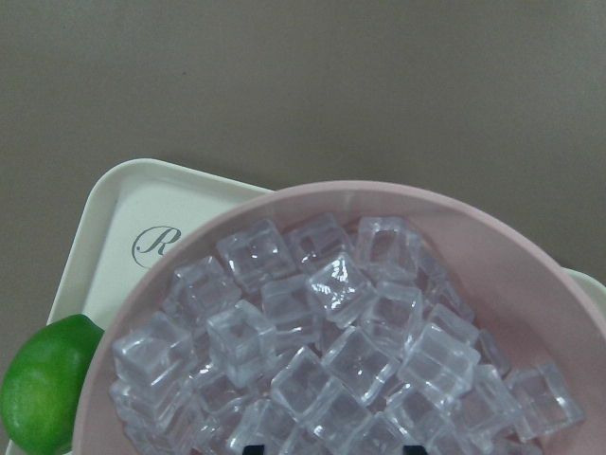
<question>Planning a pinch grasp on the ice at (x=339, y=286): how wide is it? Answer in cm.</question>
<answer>2.2 cm or so.</answer>
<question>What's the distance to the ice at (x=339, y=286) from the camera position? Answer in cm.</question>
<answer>Around 18.7 cm.</answer>
